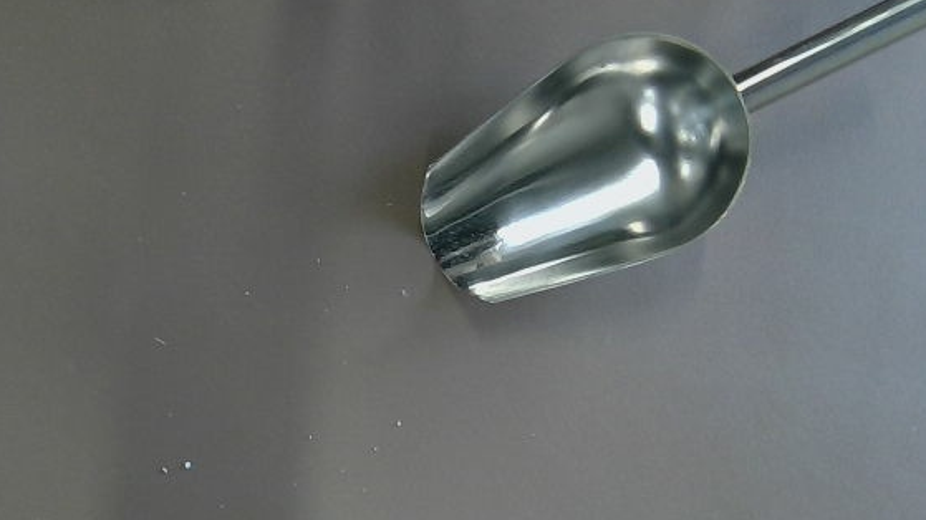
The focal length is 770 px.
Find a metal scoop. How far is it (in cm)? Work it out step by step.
Location: (617, 159)
Edges: (644, 35), (728, 203)
Size in the image = sqrt((728 - 644)^2 + (203 - 35)^2) = 188 px
Physical size ≈ 8.2 cm
Distance = focal length * physical size / size in the image = 770 * 8.2 / 188 = 33.6 cm
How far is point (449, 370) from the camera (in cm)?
37.0
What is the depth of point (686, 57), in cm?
33.3
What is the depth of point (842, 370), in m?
0.375
